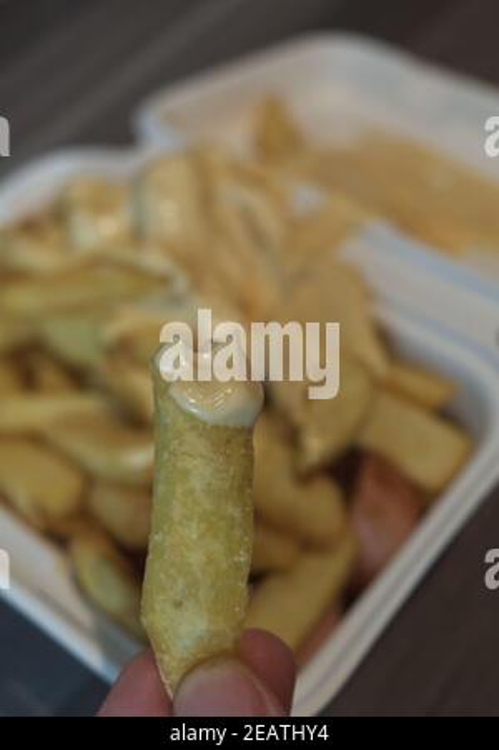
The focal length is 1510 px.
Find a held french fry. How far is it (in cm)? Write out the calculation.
Pixel: (198, 521)
Edges: (172, 690), (208, 384)
Span in pixels = √((208 - 172)² + (690 - 384)²) = 308 px
Actual span ≈ 5.7 cm
Distance from the camera = focal length × actual span / span in pixels = 1510 × 5.7 / 308 = 27.9 cm
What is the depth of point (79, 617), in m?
0.406
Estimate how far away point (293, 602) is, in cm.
40.4
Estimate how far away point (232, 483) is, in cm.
27.5
